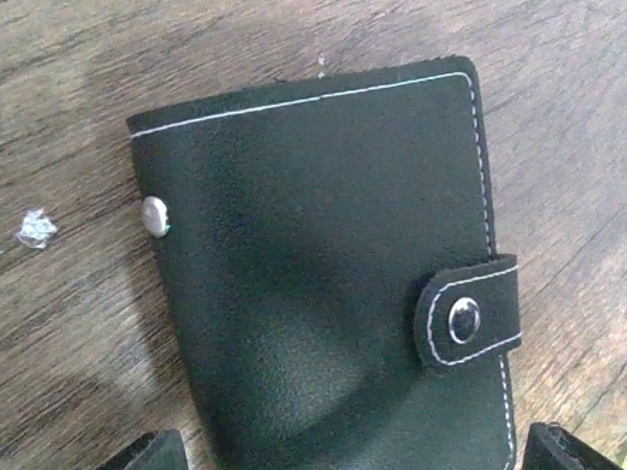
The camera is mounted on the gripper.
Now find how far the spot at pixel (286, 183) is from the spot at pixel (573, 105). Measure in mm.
117 mm.
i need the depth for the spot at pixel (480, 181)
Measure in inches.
4.9 in.
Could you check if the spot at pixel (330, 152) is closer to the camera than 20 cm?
Yep.
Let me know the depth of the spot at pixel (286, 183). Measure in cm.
9.3 cm.
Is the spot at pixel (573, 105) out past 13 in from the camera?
Nope.
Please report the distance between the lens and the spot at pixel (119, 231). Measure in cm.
9.8 cm.
